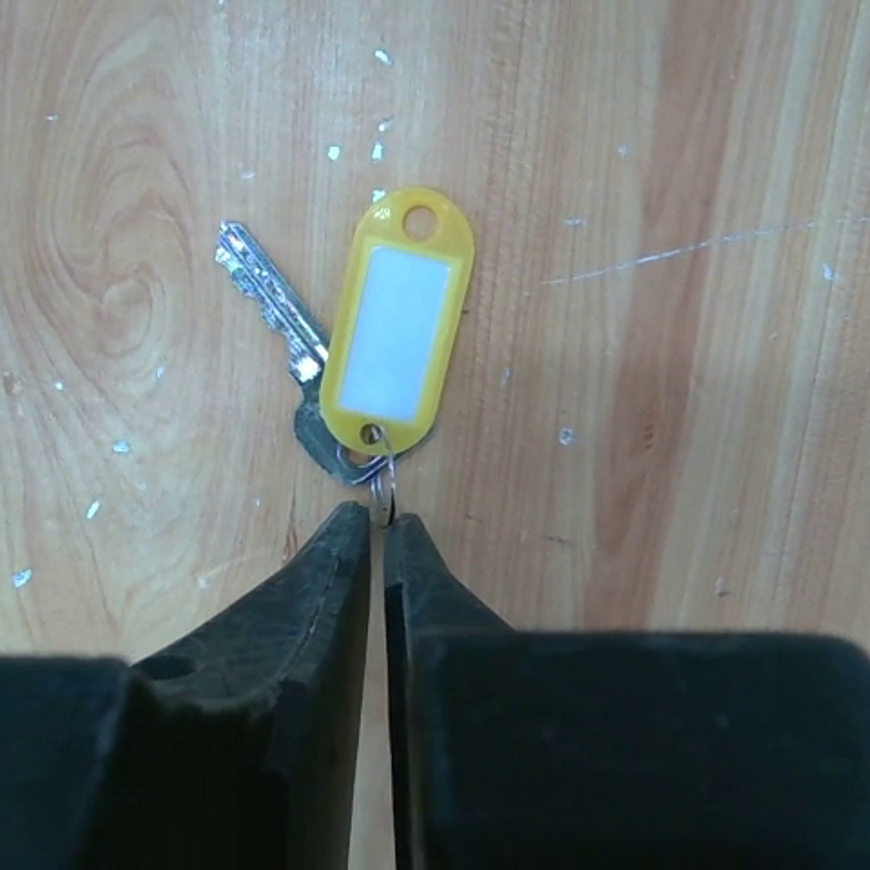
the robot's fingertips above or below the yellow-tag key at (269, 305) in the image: Below.
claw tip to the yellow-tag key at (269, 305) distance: 4.6 cm.
